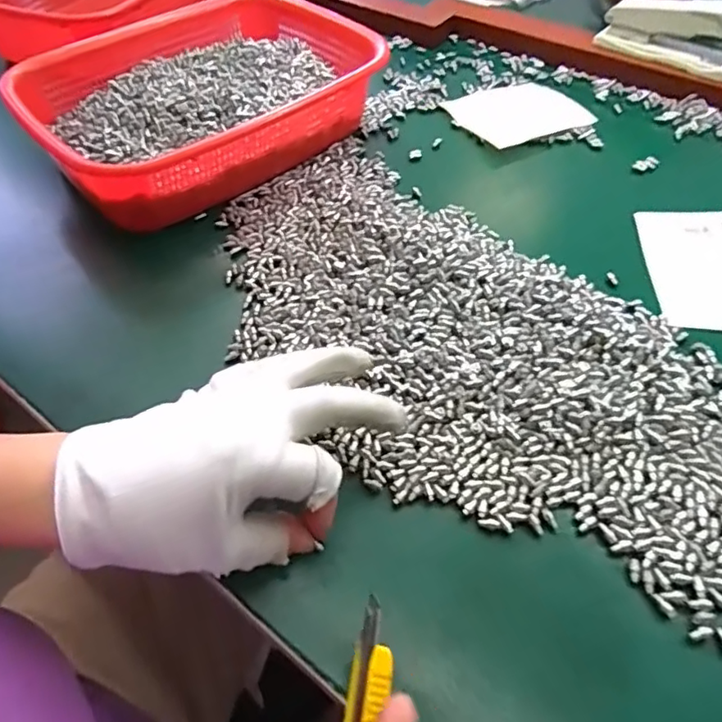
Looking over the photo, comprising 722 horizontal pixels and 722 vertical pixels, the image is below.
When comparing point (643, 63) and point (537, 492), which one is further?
point (643, 63)

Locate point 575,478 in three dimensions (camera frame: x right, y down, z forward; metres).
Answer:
(0.108, 0.059, 0.314)

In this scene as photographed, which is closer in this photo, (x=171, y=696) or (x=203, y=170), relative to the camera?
(x=203, y=170)

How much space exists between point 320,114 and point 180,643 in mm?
457

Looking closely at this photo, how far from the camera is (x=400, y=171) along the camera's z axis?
0.475 metres

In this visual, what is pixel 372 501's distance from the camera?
304mm

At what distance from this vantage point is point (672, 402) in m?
0.342

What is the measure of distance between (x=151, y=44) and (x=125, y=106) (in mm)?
109

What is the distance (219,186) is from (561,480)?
304 millimetres

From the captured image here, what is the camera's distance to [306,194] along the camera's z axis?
440 mm

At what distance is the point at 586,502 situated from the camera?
12.09 inches

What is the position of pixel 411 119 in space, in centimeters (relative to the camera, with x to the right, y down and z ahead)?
(4.6, -22.8, 52.8)

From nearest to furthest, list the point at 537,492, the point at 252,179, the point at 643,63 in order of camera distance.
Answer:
the point at 537,492, the point at 252,179, the point at 643,63

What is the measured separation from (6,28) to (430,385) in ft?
1.839

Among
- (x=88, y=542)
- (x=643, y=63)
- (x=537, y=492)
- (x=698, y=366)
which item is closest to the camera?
(x=88, y=542)

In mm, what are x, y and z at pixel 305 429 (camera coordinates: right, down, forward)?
(-27, 31, 264)

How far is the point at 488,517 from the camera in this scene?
29.8 centimetres

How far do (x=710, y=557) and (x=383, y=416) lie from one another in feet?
0.539

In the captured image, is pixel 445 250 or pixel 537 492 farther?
pixel 445 250

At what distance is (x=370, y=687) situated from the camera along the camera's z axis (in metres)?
0.227

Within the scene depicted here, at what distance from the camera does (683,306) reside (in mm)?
396

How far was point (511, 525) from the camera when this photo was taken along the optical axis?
0.298 meters

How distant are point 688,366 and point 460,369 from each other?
13.6cm
